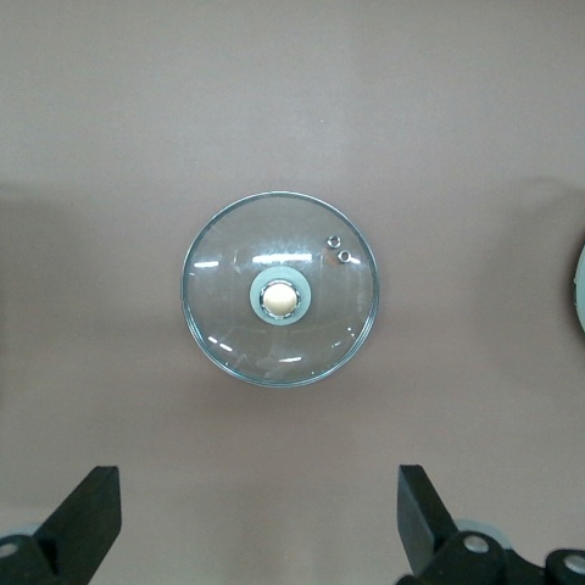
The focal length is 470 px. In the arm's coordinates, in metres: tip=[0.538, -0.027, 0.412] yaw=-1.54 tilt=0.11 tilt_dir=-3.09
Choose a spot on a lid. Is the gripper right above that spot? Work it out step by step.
Lid: pixel (279, 285)
Spot straight below the gripper: (279, 289)
Offset right in the image ≈ 0.000 m
Offset up in the image ≈ 0.004 m
Image right, in the arm's axes = (cos(yaw), sin(yaw)) = (cos(-1.54), sin(-1.54)) = (0.031, -1.000)
Image up, in the arm's axes = (-sin(yaw), cos(yaw)) = (1.000, 0.031)
Move = offset right * image right + offset up * image up = 0.000 * (0.031, -1.000) + 0.004 * (1.000, 0.031) = (0.004, 0.000) m
New position = tip + move = (0.538, -0.027) + (0.004, 0.000) = (0.542, -0.027) m
Distance to move = sqrt(0.004^2 + 0.000^2) = 0.004 m
Lined up (within 0.02 m)? 0.004 < 0.02, so yes
